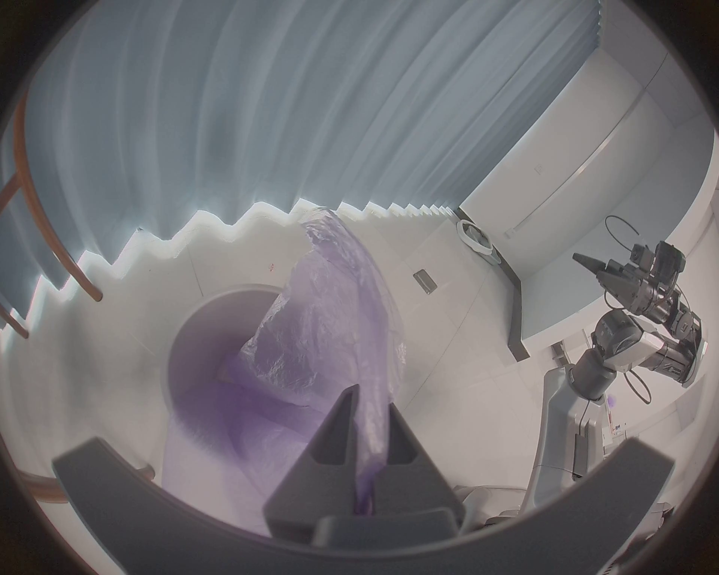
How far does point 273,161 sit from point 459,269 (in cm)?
114.9

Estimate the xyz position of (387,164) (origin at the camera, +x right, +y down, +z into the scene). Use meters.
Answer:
(0.118, -0.533, 0.739)

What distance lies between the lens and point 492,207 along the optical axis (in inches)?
62.96

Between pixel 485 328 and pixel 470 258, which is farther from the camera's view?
pixel 470 258

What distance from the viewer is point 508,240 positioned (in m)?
1.591

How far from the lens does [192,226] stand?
480 millimetres

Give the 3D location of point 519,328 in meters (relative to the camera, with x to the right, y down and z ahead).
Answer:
(1.030, 0.258, 1.014)

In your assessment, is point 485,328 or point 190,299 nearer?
point 190,299

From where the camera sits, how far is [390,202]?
1045mm

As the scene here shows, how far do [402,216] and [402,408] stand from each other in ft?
3.498

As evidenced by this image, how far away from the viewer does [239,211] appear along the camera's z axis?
0.513 metres

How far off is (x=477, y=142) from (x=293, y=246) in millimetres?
1303

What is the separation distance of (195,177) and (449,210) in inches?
80.21

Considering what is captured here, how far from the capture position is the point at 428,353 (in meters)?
0.654

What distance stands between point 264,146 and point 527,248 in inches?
85.11

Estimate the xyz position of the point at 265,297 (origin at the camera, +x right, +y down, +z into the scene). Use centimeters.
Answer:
(-13.4, 1.3, 25.9)

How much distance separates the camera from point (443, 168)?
100.8 cm

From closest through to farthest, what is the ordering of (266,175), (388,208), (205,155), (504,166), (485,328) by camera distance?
1. (205,155)
2. (266,175)
3. (485,328)
4. (388,208)
5. (504,166)

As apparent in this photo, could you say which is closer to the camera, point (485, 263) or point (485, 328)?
point (485, 328)

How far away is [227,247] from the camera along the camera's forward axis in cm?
51.1

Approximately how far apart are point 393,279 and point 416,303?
0.451 feet

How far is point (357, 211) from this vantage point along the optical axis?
951mm

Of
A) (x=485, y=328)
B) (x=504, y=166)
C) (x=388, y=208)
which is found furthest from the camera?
(x=504, y=166)
